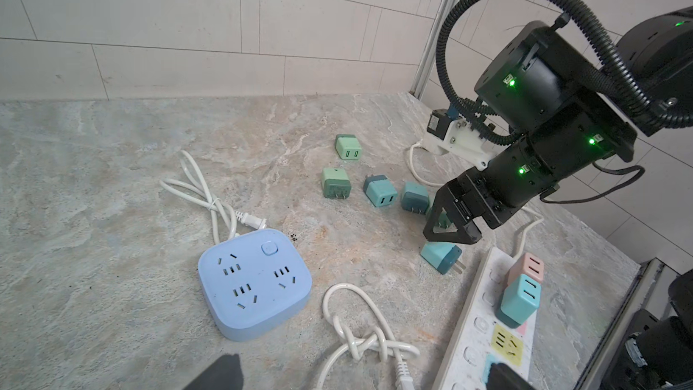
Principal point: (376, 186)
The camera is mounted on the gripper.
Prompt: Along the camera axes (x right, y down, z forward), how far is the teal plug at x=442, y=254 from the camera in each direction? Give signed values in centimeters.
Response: (10.8, 6.4, 39.7)

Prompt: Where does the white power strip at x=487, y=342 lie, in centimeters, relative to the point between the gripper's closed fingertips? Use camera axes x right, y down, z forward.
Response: (13.5, 8.9, 21.7)

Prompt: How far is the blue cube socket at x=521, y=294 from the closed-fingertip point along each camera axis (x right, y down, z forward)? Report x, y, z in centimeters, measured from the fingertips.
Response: (17.2, 4.0, 21.7)

